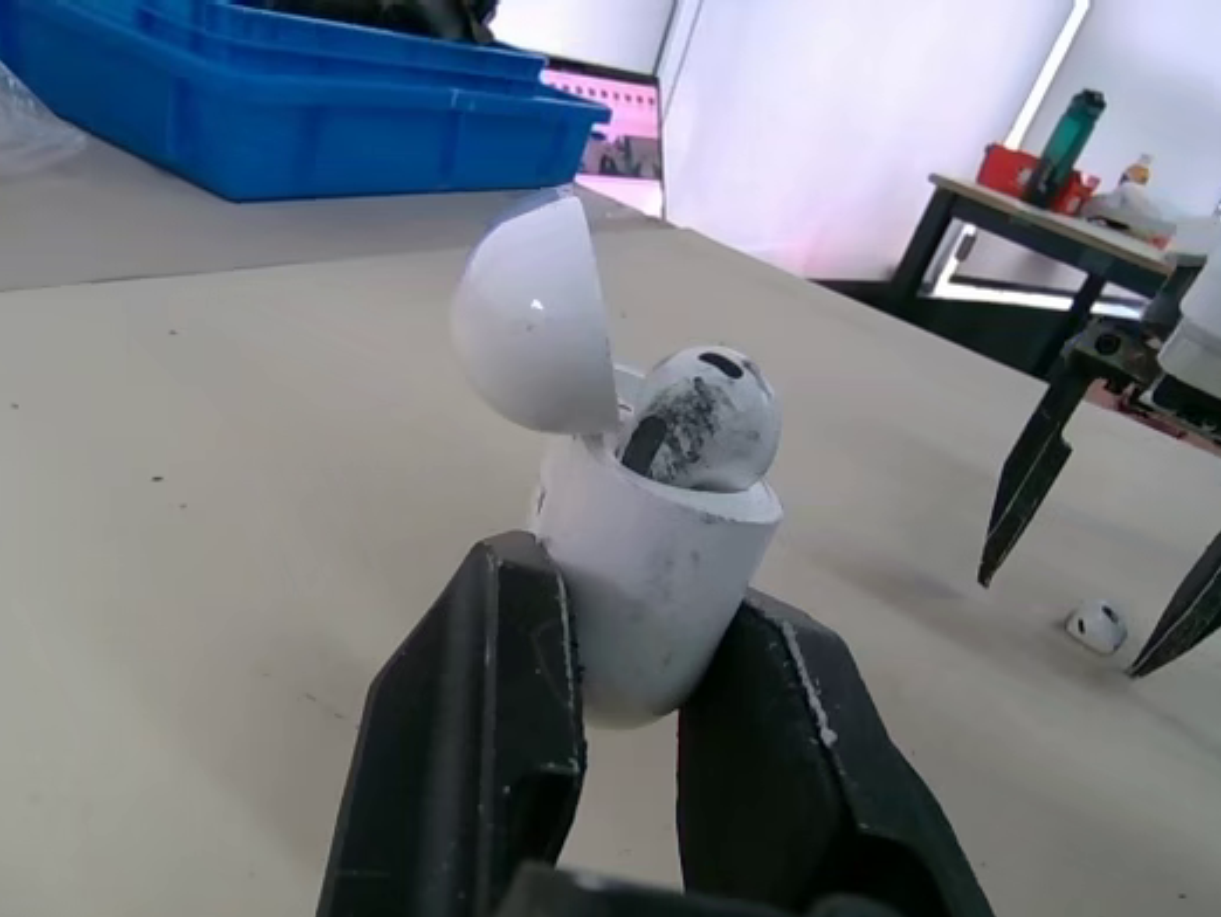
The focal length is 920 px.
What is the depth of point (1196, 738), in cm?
27.4
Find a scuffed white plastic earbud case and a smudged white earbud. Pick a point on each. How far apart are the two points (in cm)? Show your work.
Scuffed white plastic earbud case: pixel (656, 550), depth ≈ 7.6 cm
Smudged white earbud: pixel (702, 422), depth ≈ 7.7 cm
Gap in the image plane ≈ 1.2 cm
Depth gap = 7.7 − 7.6 = 0.1 cm
Total distance = √(gap in the image plane² + depth gap²) = √(1.2² + 0.1²) = 1.2 cm
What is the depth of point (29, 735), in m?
0.155
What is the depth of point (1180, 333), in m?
0.221
